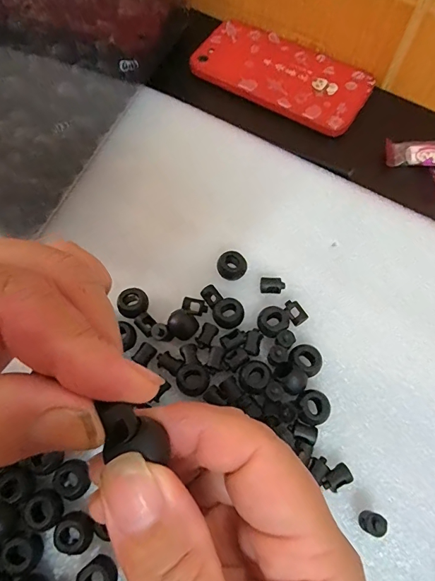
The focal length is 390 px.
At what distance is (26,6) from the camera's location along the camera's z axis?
0.977ft

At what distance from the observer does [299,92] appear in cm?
30.6

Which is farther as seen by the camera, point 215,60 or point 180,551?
point 215,60

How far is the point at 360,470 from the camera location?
0.20 m

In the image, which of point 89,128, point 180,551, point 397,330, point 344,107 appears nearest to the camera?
point 180,551

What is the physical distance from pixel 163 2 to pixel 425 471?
0.35m

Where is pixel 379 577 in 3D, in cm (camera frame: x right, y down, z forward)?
(7.7, 13.6, 18.6)

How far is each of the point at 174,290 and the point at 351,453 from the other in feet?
0.44

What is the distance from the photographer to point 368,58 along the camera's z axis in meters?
0.31

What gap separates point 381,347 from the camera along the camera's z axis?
0.749ft

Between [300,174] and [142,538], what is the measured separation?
0.24 m

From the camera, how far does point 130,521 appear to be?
0.320ft

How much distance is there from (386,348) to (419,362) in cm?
1.9

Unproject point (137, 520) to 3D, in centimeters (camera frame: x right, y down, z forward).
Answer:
(-2.0, 5.7, 9.7)

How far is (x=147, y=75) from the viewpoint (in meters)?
0.31

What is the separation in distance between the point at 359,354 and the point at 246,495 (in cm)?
14.2

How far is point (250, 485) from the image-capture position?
0.11 meters

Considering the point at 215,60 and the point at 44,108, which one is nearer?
the point at 44,108

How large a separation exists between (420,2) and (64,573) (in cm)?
39.3

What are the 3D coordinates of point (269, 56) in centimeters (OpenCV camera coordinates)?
(4.2, -19.1, 32.2)

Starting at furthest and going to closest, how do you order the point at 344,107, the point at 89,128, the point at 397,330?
the point at 344,107 → the point at 89,128 → the point at 397,330

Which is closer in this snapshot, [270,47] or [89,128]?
[89,128]

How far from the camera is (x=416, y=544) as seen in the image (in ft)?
0.62
